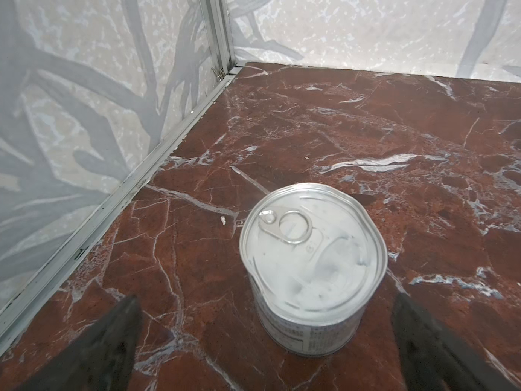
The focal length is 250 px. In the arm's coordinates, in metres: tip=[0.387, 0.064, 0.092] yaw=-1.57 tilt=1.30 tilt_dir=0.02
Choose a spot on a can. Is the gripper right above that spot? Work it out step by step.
Can: at (313, 252)
Going straight down, the gripper lands at: (274, 368)
Gap right in the picture: about 0.024 m
Gap up in the picture: about 0.035 m
Picture right, in the arm's axes = (cos(yaw), sin(yaw)) = (cos(-1.57), sin(-1.57)) = (0.001, -1.000)
Picture up, in the arm's axes = (-sin(yaw), cos(yaw)) = (1.000, 0.001)
Move = gap right * picture right + gap up * picture up = 0.024 * (0.001, -1.000) + 0.035 * (1.000, 0.001) = (0.035, -0.024) m
New position = tip + move = (0.387, 0.064) + (0.035, -0.024) = (0.422, 0.040) m
Distance to move = sqrt(0.035^2 + (-0.024)^2) = 0.042 m
Lined up (within 0.02 m)? 0.042 >= 0.02, so no
